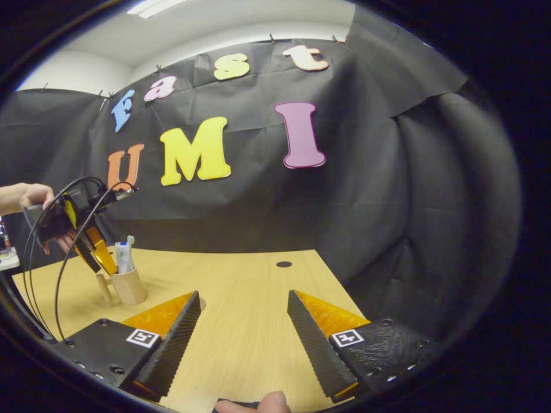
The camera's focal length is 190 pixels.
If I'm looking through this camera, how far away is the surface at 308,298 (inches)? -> 4.9 inches
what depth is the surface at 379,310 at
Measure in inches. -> 25.8 inches
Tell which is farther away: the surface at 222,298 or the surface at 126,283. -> the surface at 222,298
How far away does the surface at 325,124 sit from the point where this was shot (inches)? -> 26.2 inches
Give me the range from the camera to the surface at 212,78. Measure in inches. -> 29.4 inches
